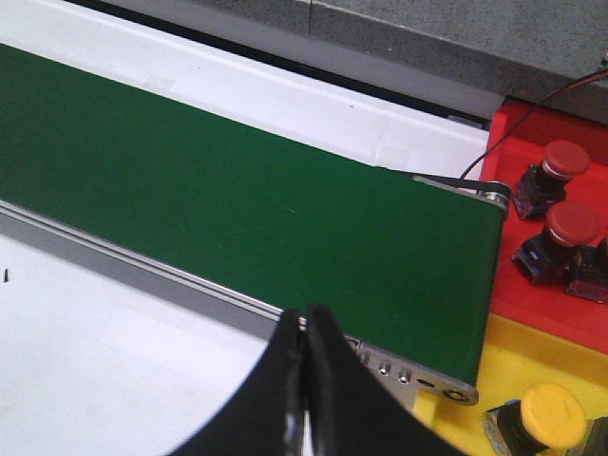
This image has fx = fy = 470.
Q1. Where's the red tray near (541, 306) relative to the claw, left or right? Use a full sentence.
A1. Relative to my fingers, the red tray near (541, 306) is on my right.

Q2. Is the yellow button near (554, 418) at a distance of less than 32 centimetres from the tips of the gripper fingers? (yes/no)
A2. Yes

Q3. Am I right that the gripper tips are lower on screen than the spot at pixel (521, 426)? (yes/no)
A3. No.

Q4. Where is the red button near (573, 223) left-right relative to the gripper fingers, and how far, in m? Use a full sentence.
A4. The arm's lateral step to align the jaws with the red button near (573, 223) is 0.202 metres to the right.

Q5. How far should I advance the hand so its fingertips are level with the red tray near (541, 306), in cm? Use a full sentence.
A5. Depth-wise, along the approach, the red tray near (541, 306) lies in front of the fingers by 25.2 centimetres.

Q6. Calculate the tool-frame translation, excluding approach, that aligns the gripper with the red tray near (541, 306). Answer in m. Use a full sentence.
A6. To center the red tray near (541, 306) on the tool axis, the gripper moves 0.200 metres to the right and 0.140 metres down.

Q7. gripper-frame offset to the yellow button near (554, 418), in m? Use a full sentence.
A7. In the tool frame, the offset from the fingertips to the yellow button near (554, 418) is 0.146 metres to the right, 0.138 metres down and 0.122 metres forward.

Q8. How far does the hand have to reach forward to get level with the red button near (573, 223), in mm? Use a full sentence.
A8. The forward distance from the fingertips along the tool axis to the red button near (573, 223) is 237 millimetres.

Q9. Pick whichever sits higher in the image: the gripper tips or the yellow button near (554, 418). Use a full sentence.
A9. The gripper tips are higher in the image.

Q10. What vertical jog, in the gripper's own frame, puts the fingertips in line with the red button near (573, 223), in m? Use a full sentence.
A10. The up/down move of the end effector in its own frame that lines it up with the red button near (573, 223) is 0.059 metres down.

